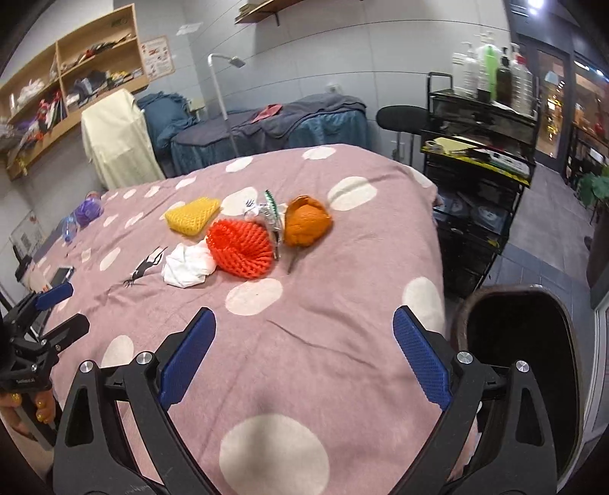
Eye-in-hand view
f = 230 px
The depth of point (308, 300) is 21.0 centimeters.
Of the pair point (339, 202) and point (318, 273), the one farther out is point (339, 202).
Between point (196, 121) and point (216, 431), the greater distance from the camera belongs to point (196, 121).
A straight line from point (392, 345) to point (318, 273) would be 11.8 centimeters long.
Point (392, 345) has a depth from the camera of 14.5 centimeters.
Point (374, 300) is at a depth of 18.1 centimeters.
